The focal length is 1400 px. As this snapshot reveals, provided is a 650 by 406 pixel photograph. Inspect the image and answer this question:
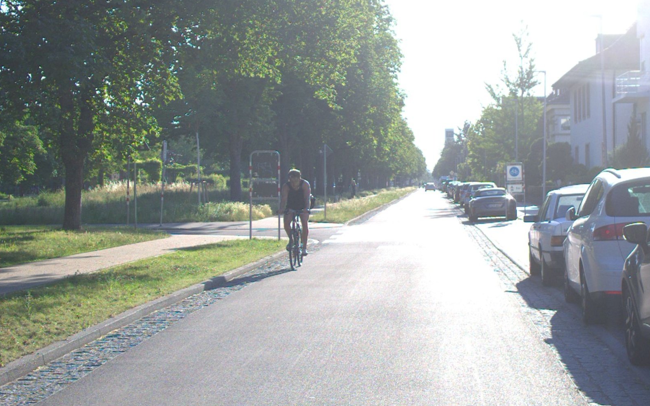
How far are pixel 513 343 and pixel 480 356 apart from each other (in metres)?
0.98

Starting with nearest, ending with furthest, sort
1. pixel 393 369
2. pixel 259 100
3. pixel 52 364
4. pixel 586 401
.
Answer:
1. pixel 586 401
2. pixel 393 369
3. pixel 52 364
4. pixel 259 100

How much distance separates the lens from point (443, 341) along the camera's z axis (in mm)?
12644

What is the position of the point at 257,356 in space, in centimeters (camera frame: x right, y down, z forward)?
(-57, 127, 1167)

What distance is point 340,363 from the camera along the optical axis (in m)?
11.1

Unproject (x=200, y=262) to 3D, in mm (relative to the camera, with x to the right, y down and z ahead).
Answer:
(-2114, 1003, 23778)

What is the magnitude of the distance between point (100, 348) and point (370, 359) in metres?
2.72

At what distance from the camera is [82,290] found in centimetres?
1770

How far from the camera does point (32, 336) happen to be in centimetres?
1282

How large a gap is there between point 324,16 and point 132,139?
6.49m

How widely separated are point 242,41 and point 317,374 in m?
27.6

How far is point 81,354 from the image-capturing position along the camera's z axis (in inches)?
486

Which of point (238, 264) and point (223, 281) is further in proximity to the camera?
point (238, 264)

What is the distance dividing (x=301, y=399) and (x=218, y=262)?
1539 cm

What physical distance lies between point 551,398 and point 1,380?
159 inches

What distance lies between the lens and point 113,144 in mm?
35525

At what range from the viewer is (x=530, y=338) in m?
13.0

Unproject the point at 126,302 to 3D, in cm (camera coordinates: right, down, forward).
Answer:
(-234, 116, 1645)

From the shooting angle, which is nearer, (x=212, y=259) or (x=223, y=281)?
(x=223, y=281)

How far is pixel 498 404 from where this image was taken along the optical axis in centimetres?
926

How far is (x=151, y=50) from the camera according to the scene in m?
35.4

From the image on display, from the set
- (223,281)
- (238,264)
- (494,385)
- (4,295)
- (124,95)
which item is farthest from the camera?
(124,95)
